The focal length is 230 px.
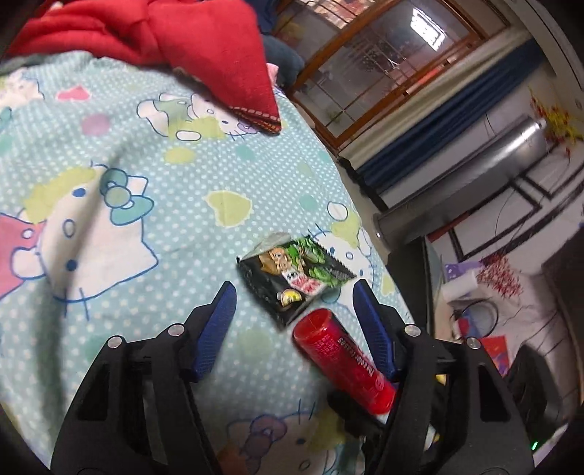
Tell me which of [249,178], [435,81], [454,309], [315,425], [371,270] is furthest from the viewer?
[435,81]

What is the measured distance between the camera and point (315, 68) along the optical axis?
1.758m

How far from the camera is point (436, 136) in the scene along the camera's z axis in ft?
4.646

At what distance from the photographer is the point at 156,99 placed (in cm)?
14.0

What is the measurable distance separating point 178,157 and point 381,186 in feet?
6.571

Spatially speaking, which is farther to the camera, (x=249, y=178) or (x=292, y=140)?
(x=292, y=140)

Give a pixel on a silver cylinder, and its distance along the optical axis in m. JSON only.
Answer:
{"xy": [467, 175], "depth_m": 1.251}

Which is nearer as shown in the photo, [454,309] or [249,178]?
[249,178]

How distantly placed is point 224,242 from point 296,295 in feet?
0.172

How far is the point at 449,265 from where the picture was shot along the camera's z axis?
1116 millimetres

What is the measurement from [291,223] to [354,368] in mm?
116

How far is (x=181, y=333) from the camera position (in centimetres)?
7.1

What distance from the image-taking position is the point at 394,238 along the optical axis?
1.721m

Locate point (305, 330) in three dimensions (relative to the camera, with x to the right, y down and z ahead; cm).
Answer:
(0.8, 5.3, 11.5)

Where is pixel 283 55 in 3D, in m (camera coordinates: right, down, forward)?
(-0.067, -1.349, 1.320)

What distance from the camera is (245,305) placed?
11.8cm

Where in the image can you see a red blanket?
(175, 40)

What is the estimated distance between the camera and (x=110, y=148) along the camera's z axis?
0.092 meters

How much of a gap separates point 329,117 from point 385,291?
221.6 centimetres
